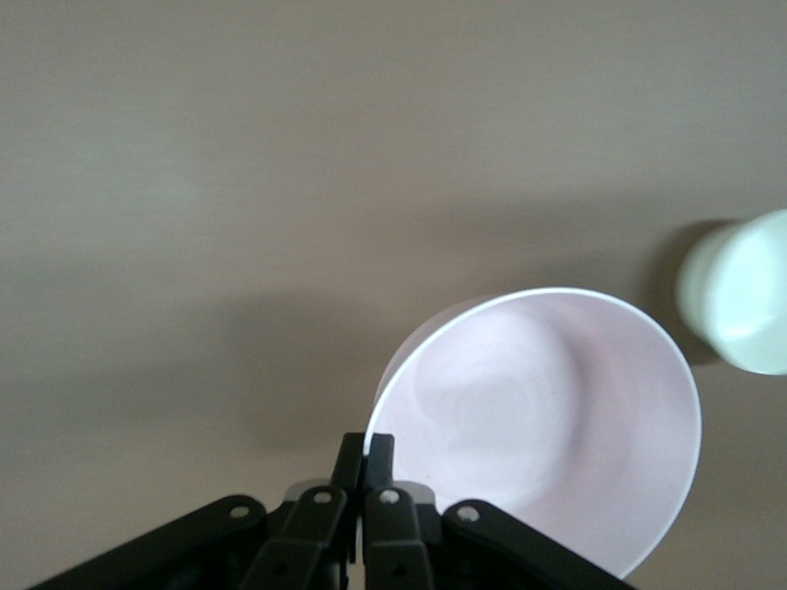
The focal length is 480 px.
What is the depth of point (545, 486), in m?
0.204
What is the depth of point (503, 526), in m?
0.107
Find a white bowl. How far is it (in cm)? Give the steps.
Pixel: (737, 293)
Edge pixels: (731, 224), (731, 364)
Apparent size = 364 - 224 = 140 px
Real size ≈ 10.1 cm
Depth = focal length · real size / apparent size = 480 · 10.1 / 140 = 34.6 cm
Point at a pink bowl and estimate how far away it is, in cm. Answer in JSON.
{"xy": [547, 424], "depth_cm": 20.6}
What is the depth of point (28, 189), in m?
0.307
